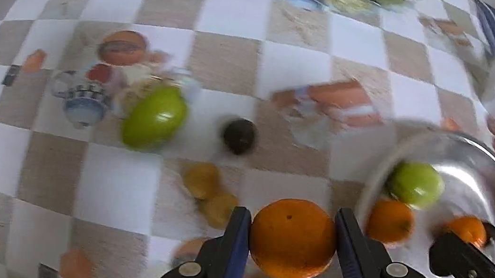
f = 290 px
Query: A scanner reads this picture one horizontal line at a time, beginning with the bottom line. Which of the orange near (293, 237) or the small dark round fruit near (238, 135) does it reach first?
Result: The orange.
Query: Were this image turned on its side counterclockwise, would the green fruit near (157, 115) be shown above or below the orange near (293, 237)?
Result: Below.
Query: Would the orange near (293, 237) need a longer hook than the small dark round fruit near (238, 135) to pull it in to the camera?
Result: No.
Query: With focus locked on the green fruit near (157, 115), does the orange near (293, 237) sit behind the focus or in front of the focus?
Result: In front of the focus.
Query: In a left-to-right scan of the image, is the green fruit near (157, 115) met before or after the midpoint?
Result: Before.
